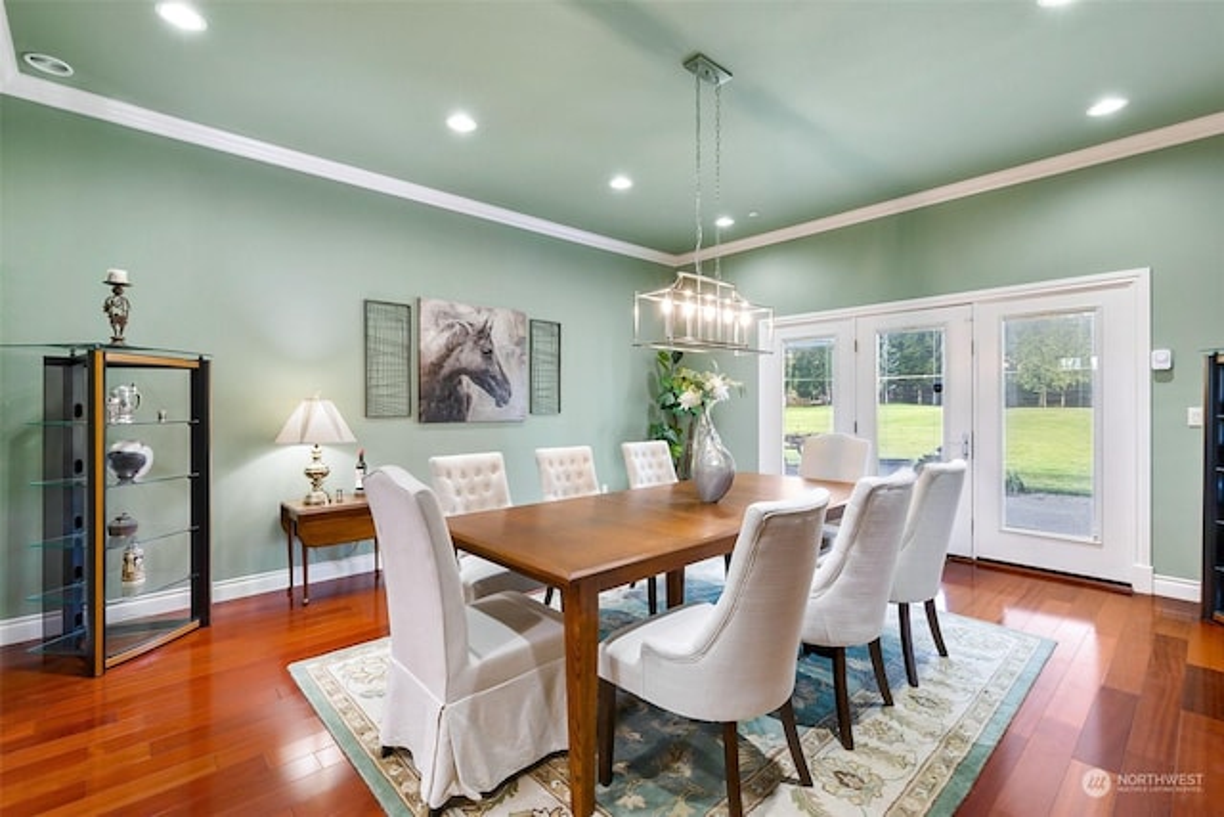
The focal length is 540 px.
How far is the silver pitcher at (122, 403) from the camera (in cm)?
289.6
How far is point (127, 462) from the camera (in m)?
2.865
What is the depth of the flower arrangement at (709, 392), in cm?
289.8
